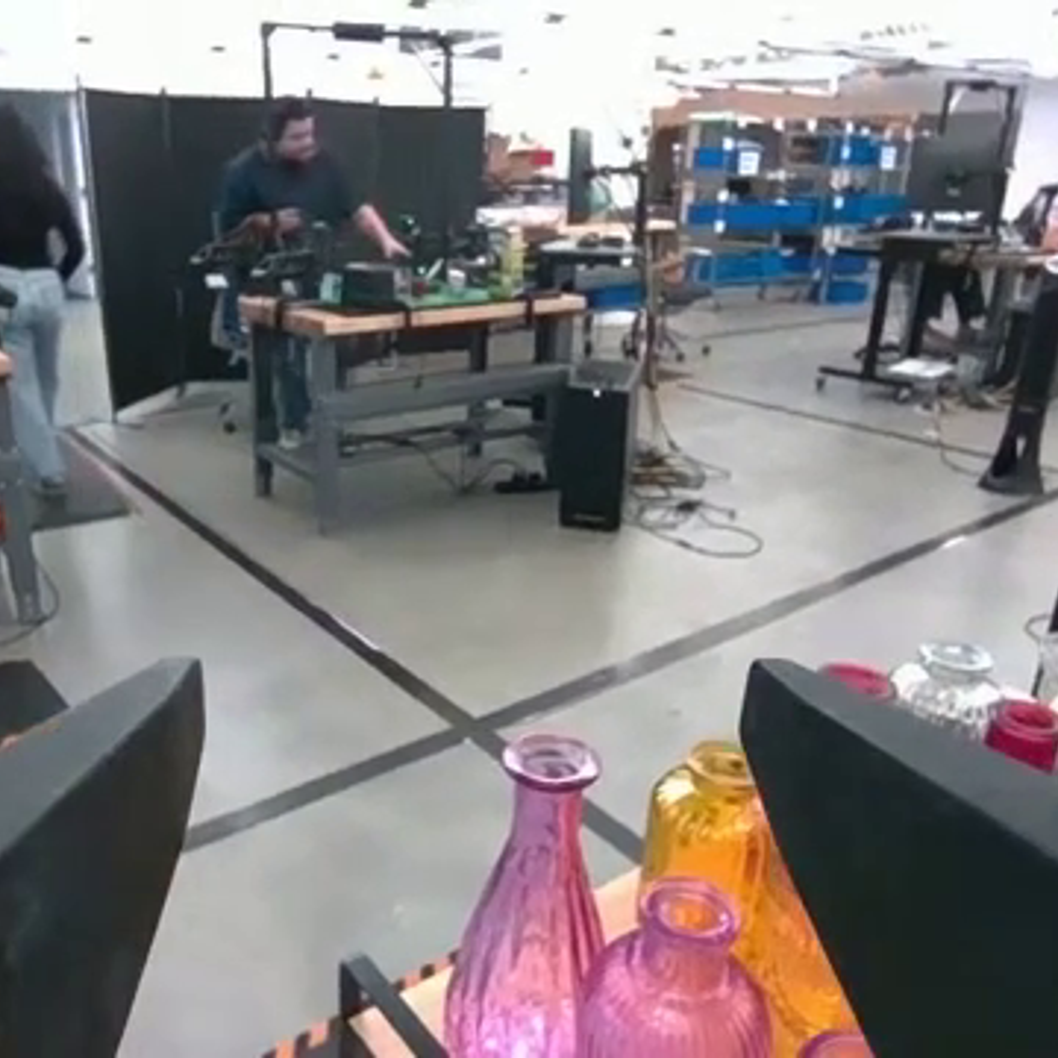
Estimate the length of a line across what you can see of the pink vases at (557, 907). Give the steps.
Physical size ≈ 4.1 cm
Endpoints: (486, 891), (597, 917)
Size in pixels = √((597 - 486)² + (917 - 891)²) = 114 px
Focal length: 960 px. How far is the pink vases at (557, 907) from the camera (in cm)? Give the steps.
Distance = focal length × physical size / size in pixels = 960 × 4.1 / 114 = 34.5 cm
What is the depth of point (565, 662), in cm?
279.6
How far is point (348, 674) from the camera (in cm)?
273.3
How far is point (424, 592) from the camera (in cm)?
325.4
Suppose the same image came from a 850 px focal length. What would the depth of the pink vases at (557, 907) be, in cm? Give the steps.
Distance = focal length × physical size / size in pixels = 850 × 4.1 / 114 = 30.6 cm
